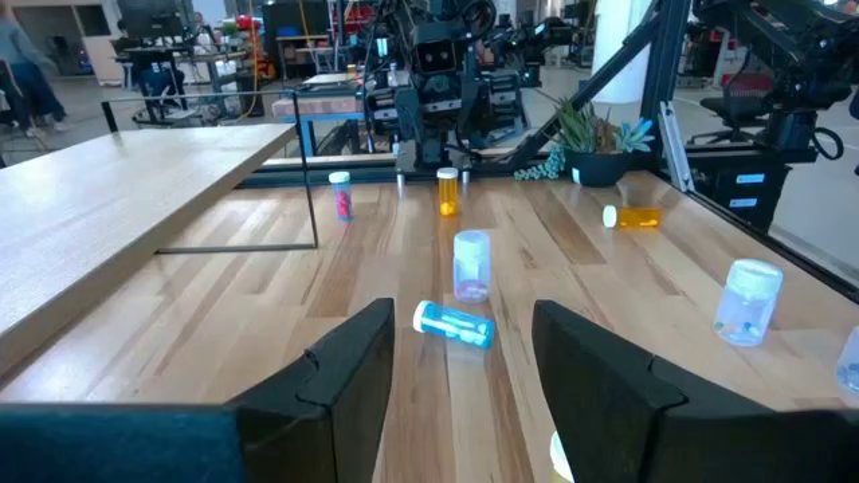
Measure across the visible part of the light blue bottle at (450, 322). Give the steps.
Physical size ≈ 6.5 cm
Edge pixels: (415, 314), (493, 334)
Apparent size = √((493 - 415)² + (334 - 314)²) = 81 px
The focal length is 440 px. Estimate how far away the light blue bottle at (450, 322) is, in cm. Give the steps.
Depth = focal length · physical size / apparent size = 440 · 6.5 / 81 = 35.3 cm
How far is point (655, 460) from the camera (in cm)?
6.0
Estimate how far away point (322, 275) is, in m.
0.464
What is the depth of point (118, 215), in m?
0.240
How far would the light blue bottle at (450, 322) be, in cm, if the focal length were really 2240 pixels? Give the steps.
Depth = focal length · physical size / apparent size = 2240 · 6.5 / 81 = 179.8 cm
